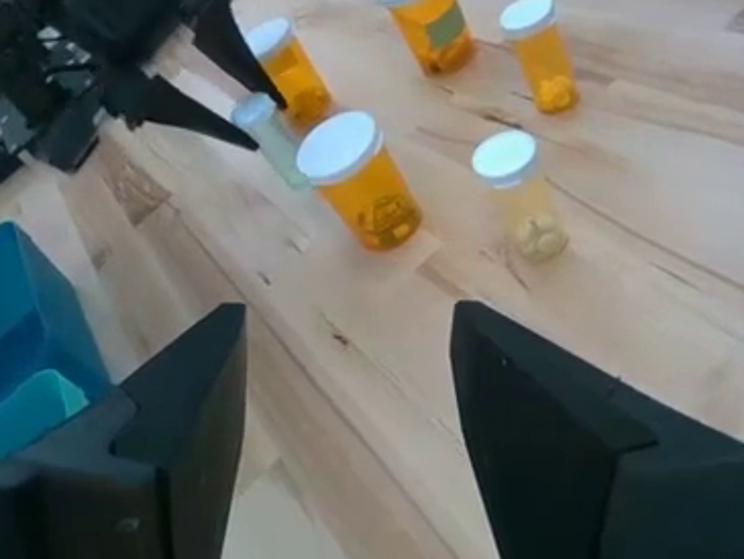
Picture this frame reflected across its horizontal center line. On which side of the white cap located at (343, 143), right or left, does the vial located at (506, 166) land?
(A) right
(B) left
(A) right

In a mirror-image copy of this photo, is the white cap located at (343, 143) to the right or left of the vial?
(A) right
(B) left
(A) right

